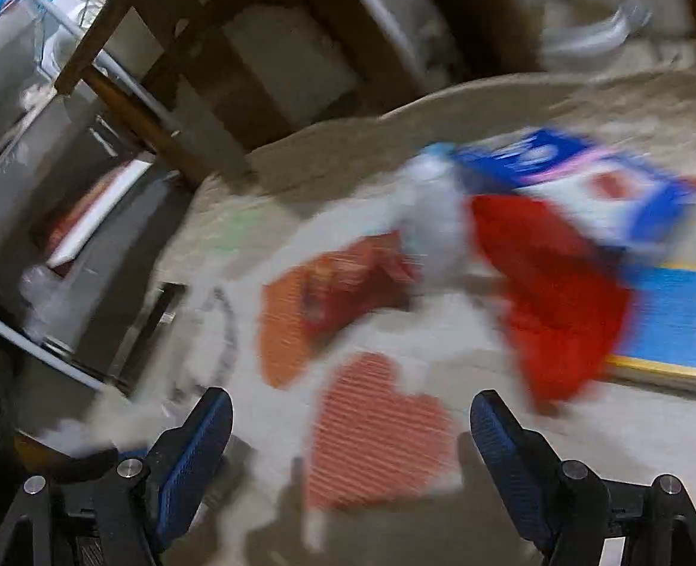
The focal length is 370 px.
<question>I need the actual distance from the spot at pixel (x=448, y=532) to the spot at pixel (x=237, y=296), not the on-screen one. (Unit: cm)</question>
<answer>28.0 cm</answer>
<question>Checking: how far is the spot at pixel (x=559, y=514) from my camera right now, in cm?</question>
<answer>5.7 cm</answer>
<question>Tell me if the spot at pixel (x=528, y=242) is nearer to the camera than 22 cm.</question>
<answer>Yes</answer>
